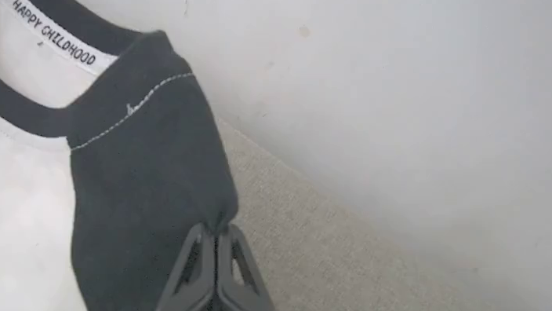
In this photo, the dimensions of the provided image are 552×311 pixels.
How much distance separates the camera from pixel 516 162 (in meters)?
0.332

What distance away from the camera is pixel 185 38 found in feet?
1.379

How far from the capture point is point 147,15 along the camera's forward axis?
0.426 metres

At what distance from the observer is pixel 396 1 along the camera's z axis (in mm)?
296

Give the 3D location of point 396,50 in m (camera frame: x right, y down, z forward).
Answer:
(0.090, -0.079, 0.320)

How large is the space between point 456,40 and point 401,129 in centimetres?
9.2

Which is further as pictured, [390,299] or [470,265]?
[470,265]

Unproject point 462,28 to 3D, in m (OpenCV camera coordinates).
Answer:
(0.124, -0.085, 0.287)

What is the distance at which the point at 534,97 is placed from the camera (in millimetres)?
294

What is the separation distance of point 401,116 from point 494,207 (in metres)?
0.118

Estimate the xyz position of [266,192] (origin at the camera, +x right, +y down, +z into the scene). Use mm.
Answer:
(-7, 26, 270)

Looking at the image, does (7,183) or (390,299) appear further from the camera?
(390,299)

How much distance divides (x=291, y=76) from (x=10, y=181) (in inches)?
10.71

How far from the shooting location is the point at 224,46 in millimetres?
401

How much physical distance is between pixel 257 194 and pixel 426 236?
24.3cm

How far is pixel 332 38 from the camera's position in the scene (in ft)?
1.111

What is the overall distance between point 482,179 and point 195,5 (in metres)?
0.306

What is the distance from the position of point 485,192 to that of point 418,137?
0.076 meters

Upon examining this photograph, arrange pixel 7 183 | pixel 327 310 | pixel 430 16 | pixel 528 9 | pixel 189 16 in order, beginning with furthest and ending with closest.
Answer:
1. pixel 189 16
2. pixel 430 16
3. pixel 528 9
4. pixel 327 310
5. pixel 7 183

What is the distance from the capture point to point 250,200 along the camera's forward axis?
257 mm

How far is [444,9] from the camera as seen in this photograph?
11.22 inches

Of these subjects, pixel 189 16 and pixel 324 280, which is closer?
pixel 324 280

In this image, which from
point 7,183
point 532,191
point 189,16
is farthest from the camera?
point 189,16
